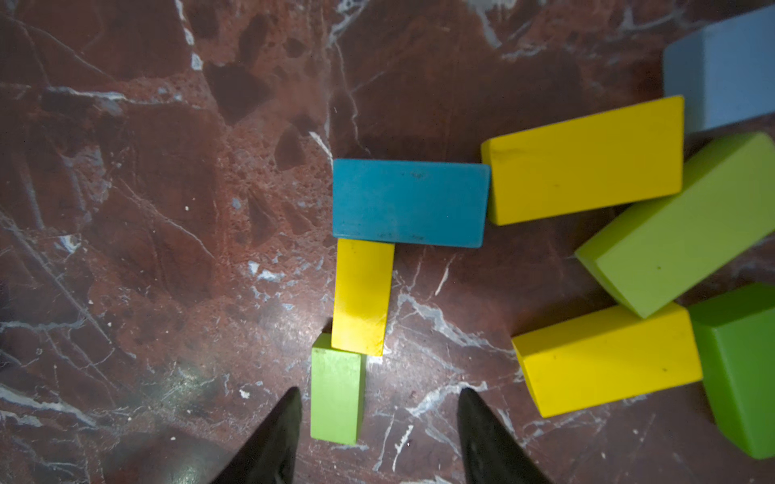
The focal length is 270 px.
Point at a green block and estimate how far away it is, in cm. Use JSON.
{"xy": [674, 237], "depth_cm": 9.6}
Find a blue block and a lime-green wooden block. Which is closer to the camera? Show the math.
Blue block: pixel (413, 202), depth ~ 10.6 cm
Lime-green wooden block: pixel (337, 384), depth ~ 13.1 cm
Compare the depths: 10.6 < 13.1
Closer to the camera: blue block
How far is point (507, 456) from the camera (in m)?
0.065
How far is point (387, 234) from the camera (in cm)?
11.0
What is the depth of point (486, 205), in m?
0.103
